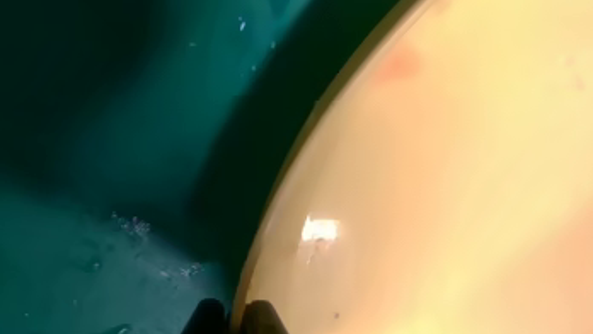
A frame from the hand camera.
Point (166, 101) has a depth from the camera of 89 mm.
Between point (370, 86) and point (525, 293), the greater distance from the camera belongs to point (525, 293).
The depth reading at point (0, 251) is 96 mm.
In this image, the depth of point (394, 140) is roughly 100 mm.
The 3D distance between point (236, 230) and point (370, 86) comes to 37 mm.
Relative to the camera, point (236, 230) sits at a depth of 106 mm.
